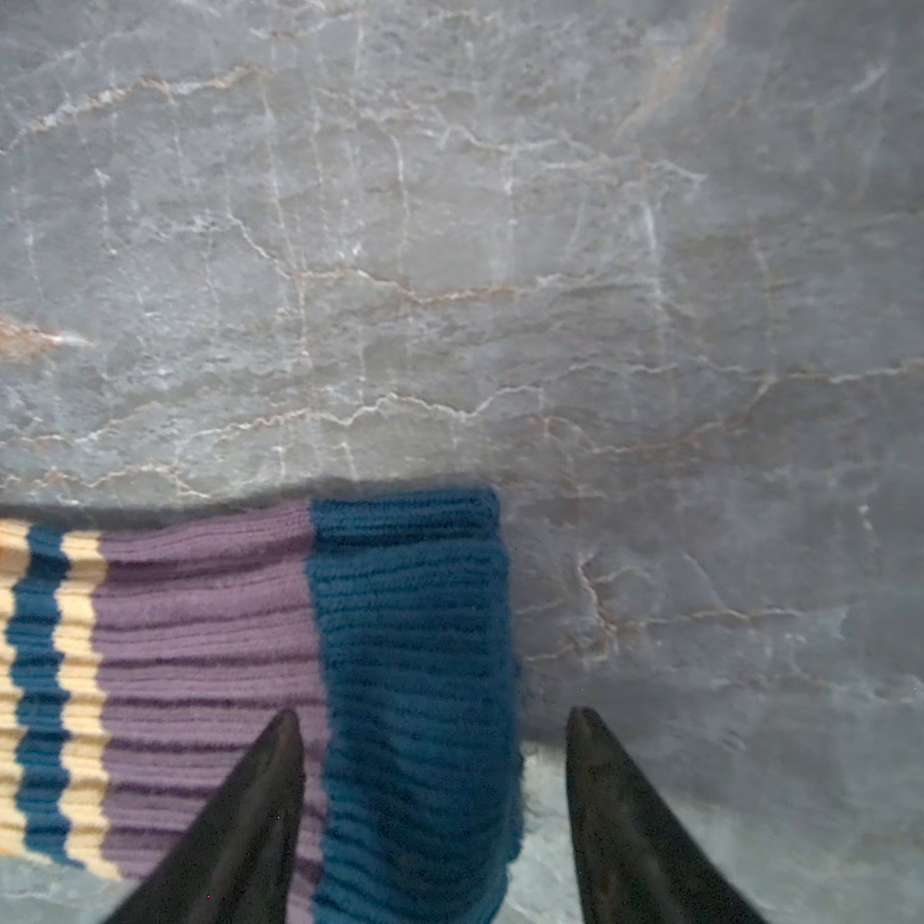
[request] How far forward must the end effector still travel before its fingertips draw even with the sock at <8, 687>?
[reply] 28 millimetres
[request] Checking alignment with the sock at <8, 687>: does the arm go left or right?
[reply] left
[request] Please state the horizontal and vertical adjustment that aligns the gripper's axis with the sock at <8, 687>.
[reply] 107 millimetres to the left, 21 millimetres down
